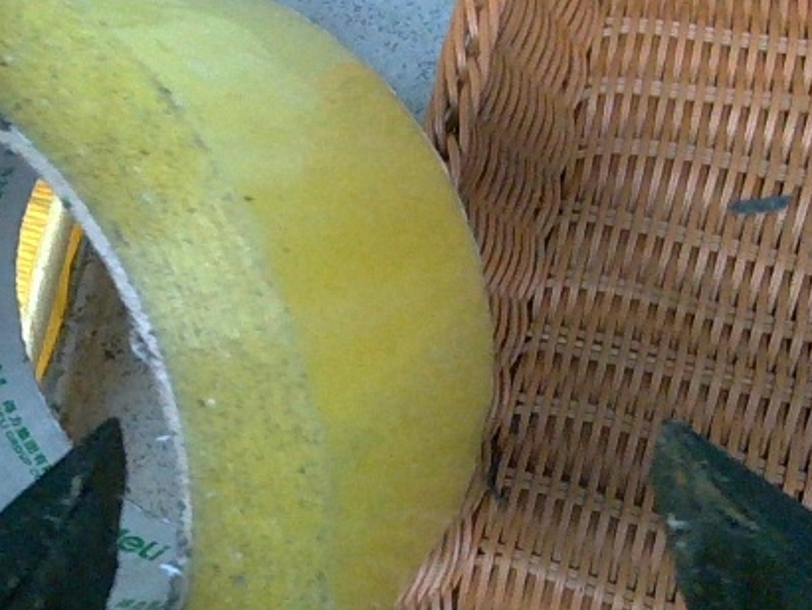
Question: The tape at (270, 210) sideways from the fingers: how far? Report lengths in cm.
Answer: 1.1 cm to the left.

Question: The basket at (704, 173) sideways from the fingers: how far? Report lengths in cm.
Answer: 11.5 cm to the right.

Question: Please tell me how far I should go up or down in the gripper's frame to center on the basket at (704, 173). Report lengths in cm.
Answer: 2.9 cm down.

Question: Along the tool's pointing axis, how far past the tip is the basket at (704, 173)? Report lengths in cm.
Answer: 15.0 cm.

